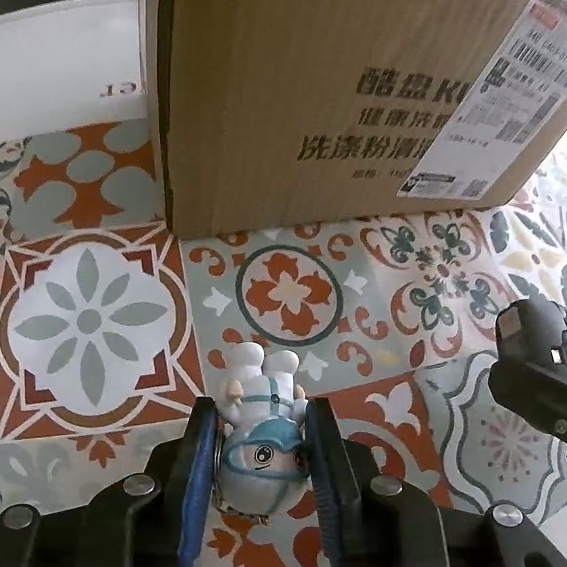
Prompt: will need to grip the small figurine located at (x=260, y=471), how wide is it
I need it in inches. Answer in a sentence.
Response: Edge to edge, the small figurine located at (x=260, y=471) spans 0.8 inches.

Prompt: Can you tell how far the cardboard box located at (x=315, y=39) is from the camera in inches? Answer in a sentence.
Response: From where the picture was taken, the cardboard box located at (x=315, y=39) is about 4.4 inches away.

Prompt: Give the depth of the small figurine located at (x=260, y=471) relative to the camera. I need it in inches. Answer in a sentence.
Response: From where the picture was taken, the small figurine located at (x=260, y=471) is about 3.9 inches away.

